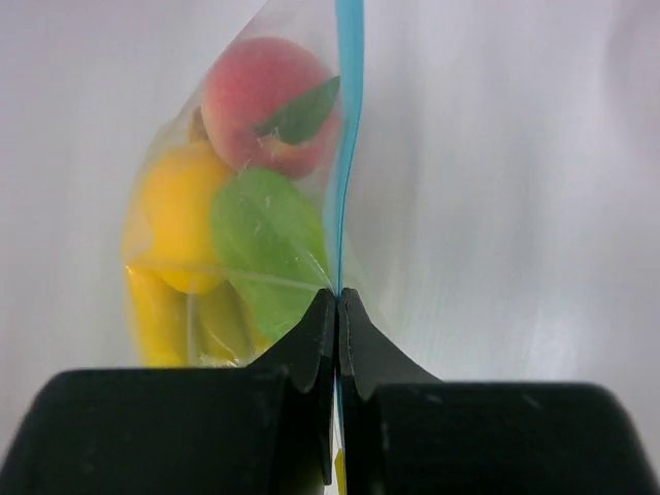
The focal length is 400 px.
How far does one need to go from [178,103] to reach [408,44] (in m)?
0.212

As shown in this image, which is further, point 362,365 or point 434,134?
point 434,134

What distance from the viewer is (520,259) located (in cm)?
29.1

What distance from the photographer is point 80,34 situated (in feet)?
1.327

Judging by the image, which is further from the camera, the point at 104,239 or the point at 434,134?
the point at 104,239

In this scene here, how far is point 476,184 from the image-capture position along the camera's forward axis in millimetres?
302

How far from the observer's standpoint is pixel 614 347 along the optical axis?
0.272 m

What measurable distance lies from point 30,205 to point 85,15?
7.91 inches

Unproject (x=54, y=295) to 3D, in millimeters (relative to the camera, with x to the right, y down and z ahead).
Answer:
(-276, 46, 392)

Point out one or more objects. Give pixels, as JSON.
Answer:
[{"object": "yellow round fruit", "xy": [179, 217]}]

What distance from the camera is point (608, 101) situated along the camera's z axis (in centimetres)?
28.4

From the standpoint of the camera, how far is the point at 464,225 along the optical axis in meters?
0.302

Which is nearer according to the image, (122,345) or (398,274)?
(398,274)

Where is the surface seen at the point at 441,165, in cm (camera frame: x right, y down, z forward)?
(8.2, -6.4, 30.9)

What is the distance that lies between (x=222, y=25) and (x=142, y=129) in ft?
0.398

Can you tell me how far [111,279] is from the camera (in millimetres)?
376

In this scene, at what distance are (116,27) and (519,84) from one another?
38.0 cm

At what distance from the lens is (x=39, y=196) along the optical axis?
0.404 metres
